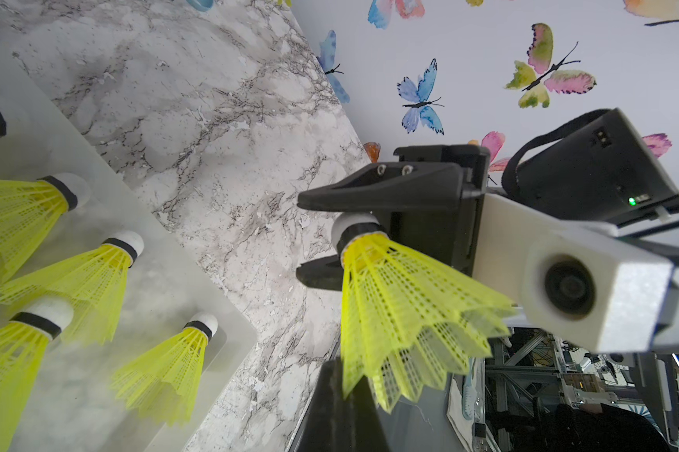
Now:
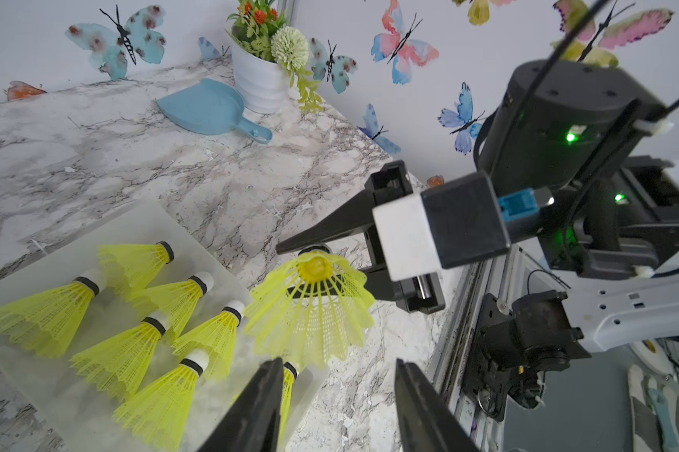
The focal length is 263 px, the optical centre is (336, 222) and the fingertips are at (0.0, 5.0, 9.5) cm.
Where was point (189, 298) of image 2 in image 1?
[43, 214]
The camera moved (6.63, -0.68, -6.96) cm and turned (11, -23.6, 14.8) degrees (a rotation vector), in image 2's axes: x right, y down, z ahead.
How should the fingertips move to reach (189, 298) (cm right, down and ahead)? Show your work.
In image 1: (43, 214)
Lens distortion: small
Without the rotation = (43, 214) rotated by (-11, 23.6, -14.8) degrees = (221, 306)
Parallax in x = 221 − 189 = 32 px
Pixels from centre = 221 − 336 = -115 px
Depth = (focal length × move right − pixels from centre × move ahead) / parallax = (263 × 6.63 − (-115) × (-6.96)) / 32 = (1743.69 − 800.4) / 32 = 943.29 / 32 = 29.5 cm
Right of the camera ≈ -16.6 cm
Down from the camera ≈ 7.9 cm
Offset = (right, down, depth) − fingertips = (-16.6, 7.9, 29.5) − (0.0, 5.0, 9.5) = (-16.6, 2.9, 20.0) cm
Is that point where the fingertips would close? no
